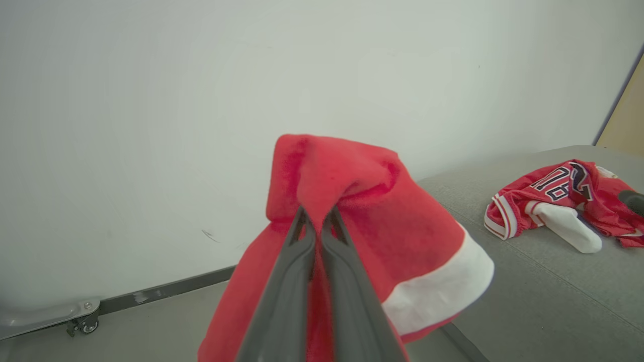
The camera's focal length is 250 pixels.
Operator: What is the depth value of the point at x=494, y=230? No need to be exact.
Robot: 17 inches
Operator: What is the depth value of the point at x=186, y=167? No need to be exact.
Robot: 22 inches
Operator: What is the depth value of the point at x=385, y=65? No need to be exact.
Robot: 25 inches
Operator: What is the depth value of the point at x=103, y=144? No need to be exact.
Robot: 18 inches
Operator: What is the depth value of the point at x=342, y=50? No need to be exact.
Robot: 23 inches
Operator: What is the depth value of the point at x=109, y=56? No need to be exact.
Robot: 16 inches
